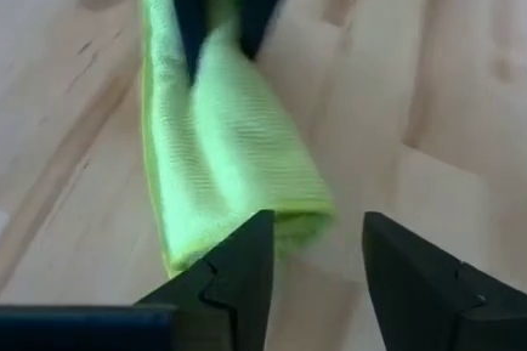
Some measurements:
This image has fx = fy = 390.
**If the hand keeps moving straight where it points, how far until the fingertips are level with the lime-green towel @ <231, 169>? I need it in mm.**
Still 27 millimetres.

